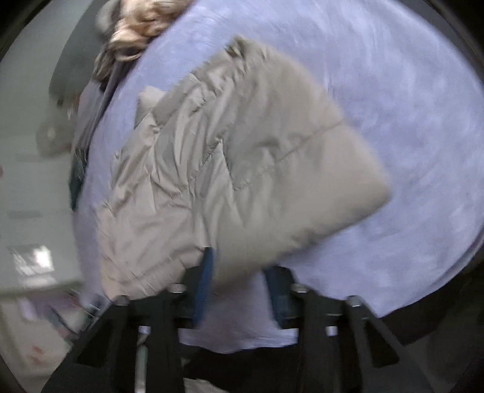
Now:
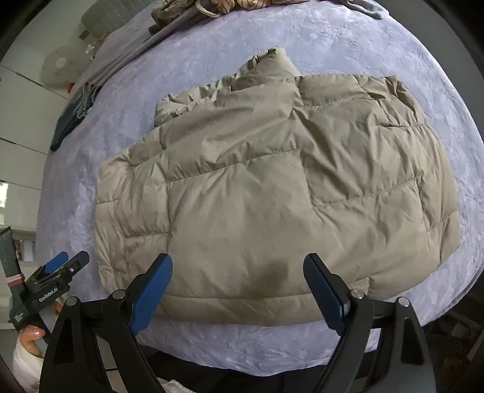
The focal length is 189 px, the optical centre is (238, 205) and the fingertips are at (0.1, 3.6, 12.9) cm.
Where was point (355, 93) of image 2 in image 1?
[189, 90]
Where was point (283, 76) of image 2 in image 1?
[146, 114]
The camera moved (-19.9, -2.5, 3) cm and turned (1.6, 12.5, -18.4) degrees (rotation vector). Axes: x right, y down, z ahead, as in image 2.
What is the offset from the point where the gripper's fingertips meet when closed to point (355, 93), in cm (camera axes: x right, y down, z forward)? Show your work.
Match in image 1: (189, 90)
Lens distortion: too large to triangulate
Depth ≈ 16.4 cm
Right of the camera ≈ 14.1 cm
Down from the camera ≈ -13.5 cm
Offset = (right, down, depth) - fingertips = (14.1, -13.5, 16.4) - (0.1, 3.6, 12.9) = (14.0, -17.1, 3.5) cm
Is that point where the fingertips would close? no
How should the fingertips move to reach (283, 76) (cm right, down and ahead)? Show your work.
Match in image 1: (146, 114)
Lens distortion: too large to triangulate
Depth ≈ 19.6 cm
Right of the camera ≈ 5.7 cm
Down from the camera ≈ -16.6 cm
Offset = (right, down, depth) - fingertips = (5.7, -16.6, 19.6) - (0.1, 3.6, 12.9) = (5.6, -20.2, 6.7) cm
Is that point where the fingertips would close? no
